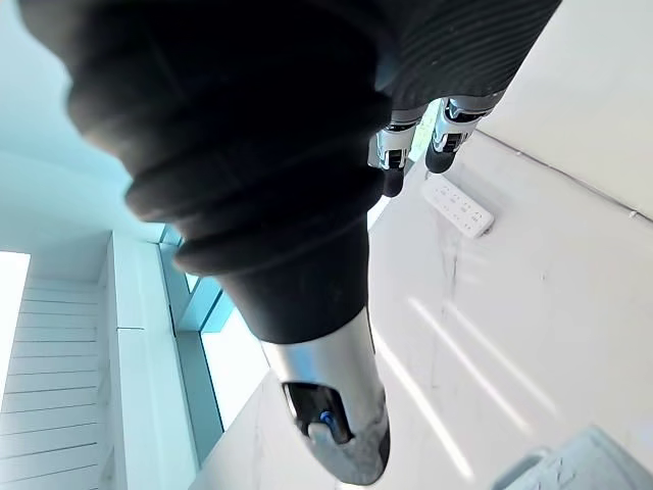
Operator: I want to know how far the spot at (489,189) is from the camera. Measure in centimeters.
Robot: ~75.6 centimeters
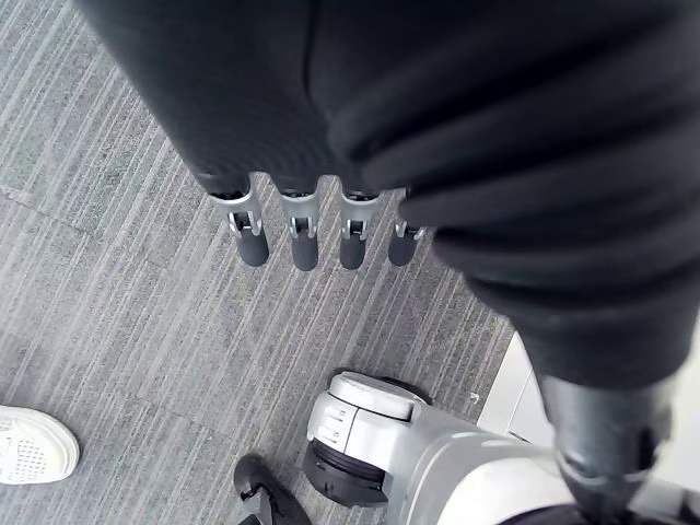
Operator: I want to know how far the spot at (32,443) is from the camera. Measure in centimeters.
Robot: ~52.2 centimeters
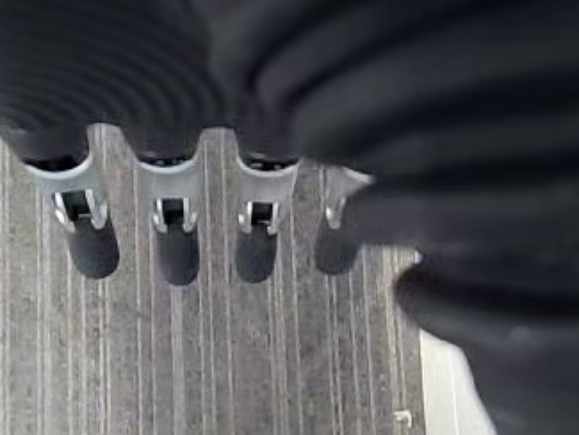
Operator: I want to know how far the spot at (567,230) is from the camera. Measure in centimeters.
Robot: ~7.3 centimeters
